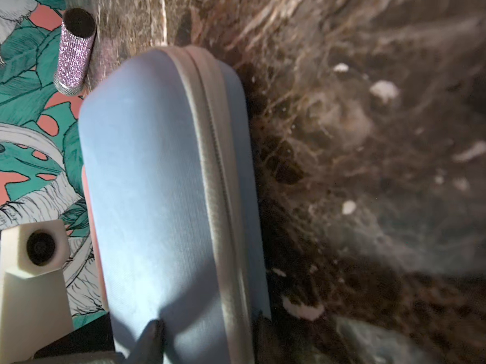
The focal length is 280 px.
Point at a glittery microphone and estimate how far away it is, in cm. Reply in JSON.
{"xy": [78, 28], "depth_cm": 32.5}
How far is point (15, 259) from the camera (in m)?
0.162
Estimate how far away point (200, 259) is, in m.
0.080
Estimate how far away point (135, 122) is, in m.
0.086
